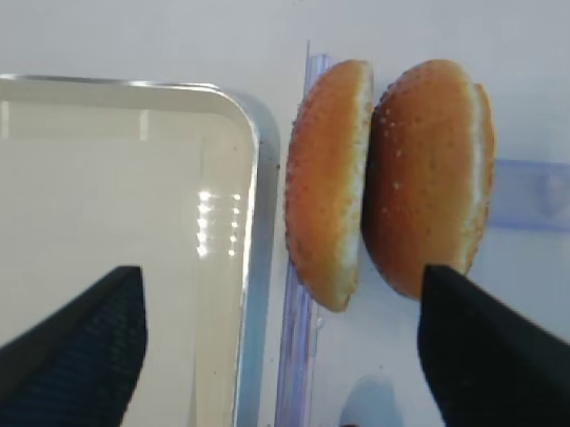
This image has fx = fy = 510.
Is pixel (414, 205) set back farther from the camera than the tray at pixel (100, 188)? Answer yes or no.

no

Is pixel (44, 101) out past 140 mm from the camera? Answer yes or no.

yes

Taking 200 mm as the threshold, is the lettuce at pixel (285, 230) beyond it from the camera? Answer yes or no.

not in view

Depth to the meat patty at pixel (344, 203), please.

no meat patty in view

